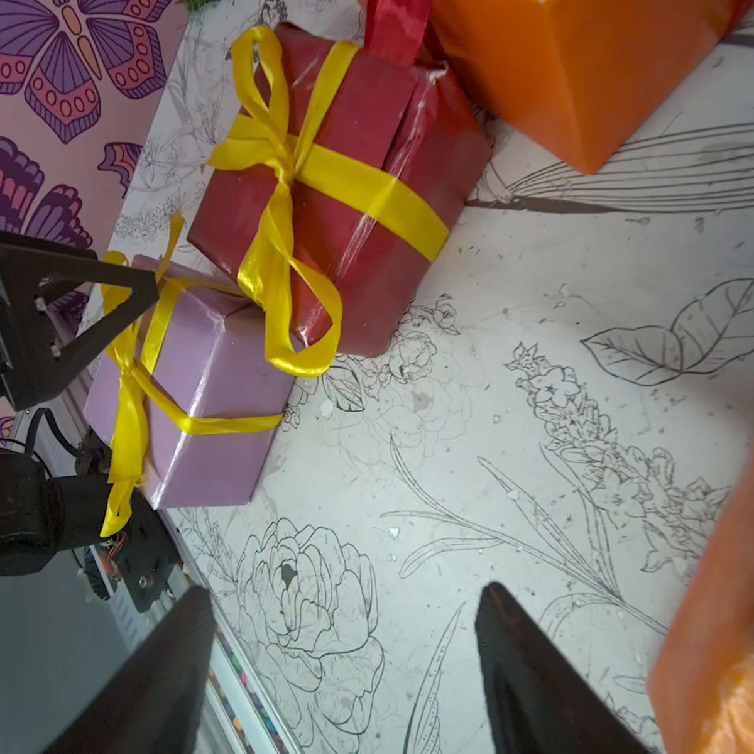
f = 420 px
Relative to the end effector, the dark red box @ (400,121) falls on the right.
In this image, the yellow ribbon @ (262,142) sits on the gripper's left.
From the fingertips, the distance to the lilac gift box @ (212,372) comes to 19 centimetres.
Taken left-right from the claw, the tied yellow bow @ (136,386) is located 14 centimetres left.
The approach depth from the fingertips to the yellow ribbon @ (262,142) is about 20 centimetres.
To point right at the dark red box @ (400,121), the image-frame shift for the gripper is up.
